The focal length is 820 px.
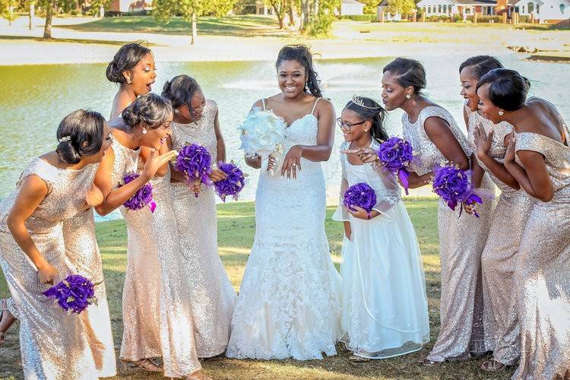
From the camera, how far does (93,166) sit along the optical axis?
19.0ft

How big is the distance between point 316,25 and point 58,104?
25736mm

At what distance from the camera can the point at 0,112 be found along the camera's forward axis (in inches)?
1486

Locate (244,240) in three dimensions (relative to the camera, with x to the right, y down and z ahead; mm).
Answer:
(-612, 761, 12375)

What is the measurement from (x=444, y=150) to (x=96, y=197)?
9.19ft

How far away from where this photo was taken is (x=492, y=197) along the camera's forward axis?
22.2 ft

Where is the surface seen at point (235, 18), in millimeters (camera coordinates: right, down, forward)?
(-4093, -14093, 67625)

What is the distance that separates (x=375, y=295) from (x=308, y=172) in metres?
1.23

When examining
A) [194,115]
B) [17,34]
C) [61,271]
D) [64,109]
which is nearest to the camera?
[61,271]

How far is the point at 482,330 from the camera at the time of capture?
6977 millimetres

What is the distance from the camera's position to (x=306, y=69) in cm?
724

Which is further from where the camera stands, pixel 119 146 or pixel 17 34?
pixel 17 34

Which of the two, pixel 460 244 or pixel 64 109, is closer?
pixel 460 244

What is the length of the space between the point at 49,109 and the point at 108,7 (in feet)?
95.4

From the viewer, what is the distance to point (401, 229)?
729cm

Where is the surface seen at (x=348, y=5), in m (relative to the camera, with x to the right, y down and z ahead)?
(6.07, -17.63, 78.69)

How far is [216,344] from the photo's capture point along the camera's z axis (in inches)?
282

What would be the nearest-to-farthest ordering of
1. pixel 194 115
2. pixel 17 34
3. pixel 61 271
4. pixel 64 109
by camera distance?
1. pixel 61 271
2. pixel 194 115
3. pixel 64 109
4. pixel 17 34

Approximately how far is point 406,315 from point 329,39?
53533 mm

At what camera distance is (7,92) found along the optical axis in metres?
43.0

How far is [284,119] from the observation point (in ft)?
23.8

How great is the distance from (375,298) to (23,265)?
3.01m

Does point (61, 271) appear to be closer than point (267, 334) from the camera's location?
Yes
